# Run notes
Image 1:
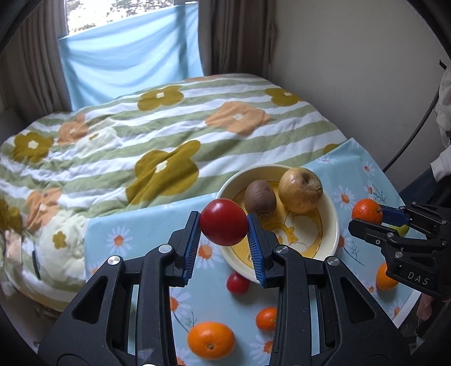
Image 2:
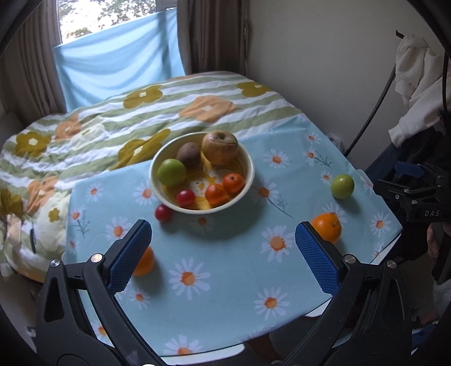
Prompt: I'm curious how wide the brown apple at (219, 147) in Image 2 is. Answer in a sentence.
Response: Width-wise, the brown apple at (219, 147) in Image 2 comes in at 2.8 in.

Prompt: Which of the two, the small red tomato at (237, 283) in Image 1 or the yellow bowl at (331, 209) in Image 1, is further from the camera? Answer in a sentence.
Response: Of the pair the small red tomato at (237, 283) in Image 1 and the yellow bowl at (331, 209) in Image 1, the one farther out is the yellow bowl.

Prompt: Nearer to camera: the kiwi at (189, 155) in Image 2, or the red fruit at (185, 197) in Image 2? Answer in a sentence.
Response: Between the red fruit at (185, 197) in Image 2 and the kiwi at (189, 155) in Image 2, the nearer to the camera turns out to be the red fruit.

